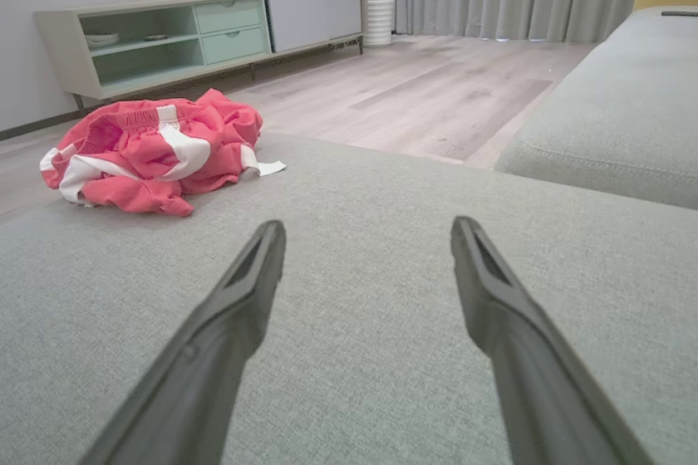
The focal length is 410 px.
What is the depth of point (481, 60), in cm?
283.0
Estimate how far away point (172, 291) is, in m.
0.287
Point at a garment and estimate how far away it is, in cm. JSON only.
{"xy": [152, 150], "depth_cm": 37.4}
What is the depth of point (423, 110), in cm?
190.7
